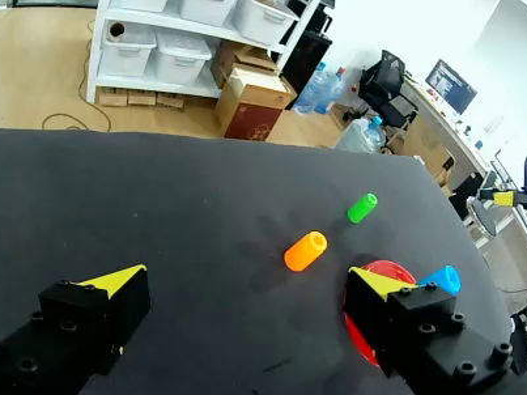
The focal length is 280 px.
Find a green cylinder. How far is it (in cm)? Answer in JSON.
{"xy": [366, 204], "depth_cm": 43.6}
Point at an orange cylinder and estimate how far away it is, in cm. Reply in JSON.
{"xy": [311, 245], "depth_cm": 31.2}
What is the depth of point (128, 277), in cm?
9.0
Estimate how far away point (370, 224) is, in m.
0.461
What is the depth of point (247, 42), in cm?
154.5
